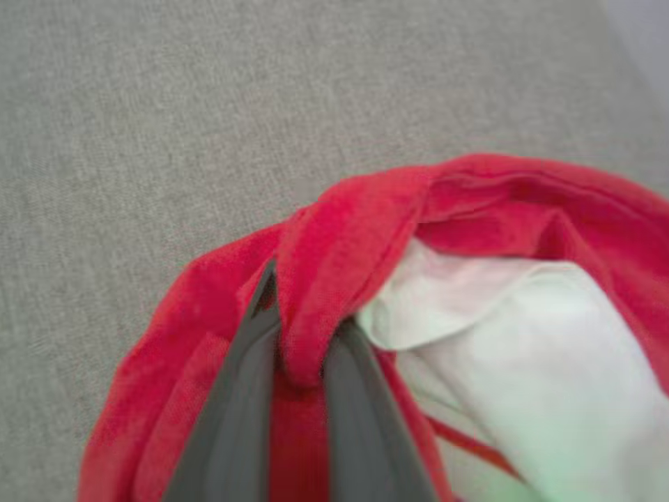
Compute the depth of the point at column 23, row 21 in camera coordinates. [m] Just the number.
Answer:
0.118
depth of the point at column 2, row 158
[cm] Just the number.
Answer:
10.8
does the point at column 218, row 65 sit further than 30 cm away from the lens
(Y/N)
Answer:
N
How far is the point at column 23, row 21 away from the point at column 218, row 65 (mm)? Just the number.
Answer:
82
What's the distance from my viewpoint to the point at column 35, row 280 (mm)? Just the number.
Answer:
104
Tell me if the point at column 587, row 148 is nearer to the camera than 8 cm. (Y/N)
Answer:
N
